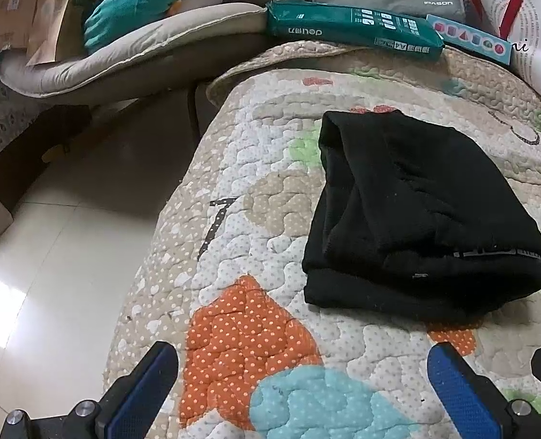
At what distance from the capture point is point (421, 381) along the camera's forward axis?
14.1 cm

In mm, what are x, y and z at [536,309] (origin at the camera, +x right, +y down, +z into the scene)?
(233, 72, 173)

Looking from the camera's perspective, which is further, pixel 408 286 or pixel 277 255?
pixel 277 255

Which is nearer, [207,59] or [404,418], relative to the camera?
[404,418]

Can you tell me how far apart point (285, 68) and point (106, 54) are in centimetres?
33.2

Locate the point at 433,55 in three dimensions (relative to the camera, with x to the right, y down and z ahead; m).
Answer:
(0.285, -0.318, 0.426)

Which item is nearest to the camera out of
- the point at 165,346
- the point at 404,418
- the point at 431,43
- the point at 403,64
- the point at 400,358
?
the point at 165,346

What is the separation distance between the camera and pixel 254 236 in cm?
21.8

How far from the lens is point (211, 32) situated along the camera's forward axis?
1.369ft

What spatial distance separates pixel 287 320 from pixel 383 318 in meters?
0.062

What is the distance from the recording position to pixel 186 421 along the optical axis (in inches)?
5.24

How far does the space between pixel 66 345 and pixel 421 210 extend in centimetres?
66.9

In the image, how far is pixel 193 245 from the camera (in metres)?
0.226

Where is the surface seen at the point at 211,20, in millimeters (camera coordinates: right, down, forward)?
(-106, -332, 405)

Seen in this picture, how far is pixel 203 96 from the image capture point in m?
0.649

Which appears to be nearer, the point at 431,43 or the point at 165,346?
the point at 165,346

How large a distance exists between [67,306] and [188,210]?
51.7cm

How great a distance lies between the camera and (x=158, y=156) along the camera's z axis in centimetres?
88.5

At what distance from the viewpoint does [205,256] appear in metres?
0.214

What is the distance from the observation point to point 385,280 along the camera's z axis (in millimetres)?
165

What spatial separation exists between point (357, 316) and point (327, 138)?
0.432 feet

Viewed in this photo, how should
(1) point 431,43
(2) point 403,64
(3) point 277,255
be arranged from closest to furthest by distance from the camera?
(3) point 277,255
(1) point 431,43
(2) point 403,64

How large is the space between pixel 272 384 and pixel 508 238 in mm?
169
